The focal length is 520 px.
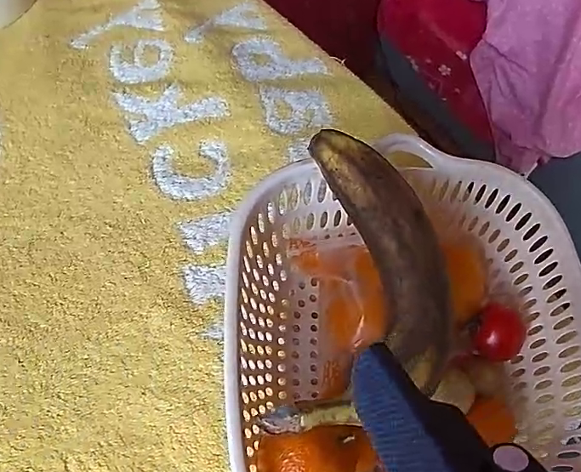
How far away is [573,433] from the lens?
0.202 m

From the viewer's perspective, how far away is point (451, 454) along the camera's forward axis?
0.274 feet

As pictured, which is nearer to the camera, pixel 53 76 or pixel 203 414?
pixel 203 414

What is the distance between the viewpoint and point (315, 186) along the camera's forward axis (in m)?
0.237

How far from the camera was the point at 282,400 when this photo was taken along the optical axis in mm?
235

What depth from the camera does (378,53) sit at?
51.78 inches

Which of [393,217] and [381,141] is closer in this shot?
[393,217]

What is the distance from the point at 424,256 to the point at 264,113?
161 mm

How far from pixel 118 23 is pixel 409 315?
0.298m

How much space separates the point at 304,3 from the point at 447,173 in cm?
97.1

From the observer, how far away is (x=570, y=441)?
0.666ft

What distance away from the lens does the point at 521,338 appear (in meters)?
0.244

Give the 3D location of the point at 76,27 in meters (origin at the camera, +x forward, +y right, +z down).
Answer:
(0.345, -0.154, -0.157)

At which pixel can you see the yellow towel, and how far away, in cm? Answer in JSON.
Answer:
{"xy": [13, 293], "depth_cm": 24.8}

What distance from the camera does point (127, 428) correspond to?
0.229 metres

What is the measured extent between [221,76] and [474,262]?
19.7 centimetres

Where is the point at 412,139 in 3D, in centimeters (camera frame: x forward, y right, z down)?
(24.1, 5.9, -4.4)

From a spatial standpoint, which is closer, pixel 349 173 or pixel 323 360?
pixel 349 173
